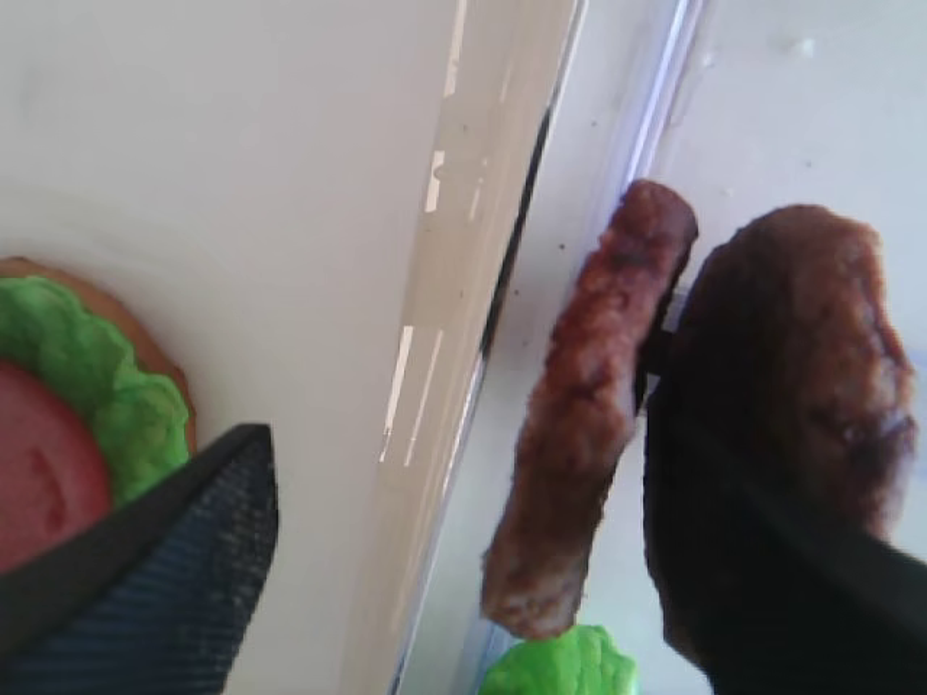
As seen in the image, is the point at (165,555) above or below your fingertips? Below
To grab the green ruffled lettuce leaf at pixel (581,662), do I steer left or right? Right
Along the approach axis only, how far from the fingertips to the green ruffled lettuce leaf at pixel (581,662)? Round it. 4 cm
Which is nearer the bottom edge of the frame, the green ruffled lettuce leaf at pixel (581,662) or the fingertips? The green ruffled lettuce leaf at pixel (581,662)
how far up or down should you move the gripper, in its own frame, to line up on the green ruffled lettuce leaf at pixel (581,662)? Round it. Down by 9 cm
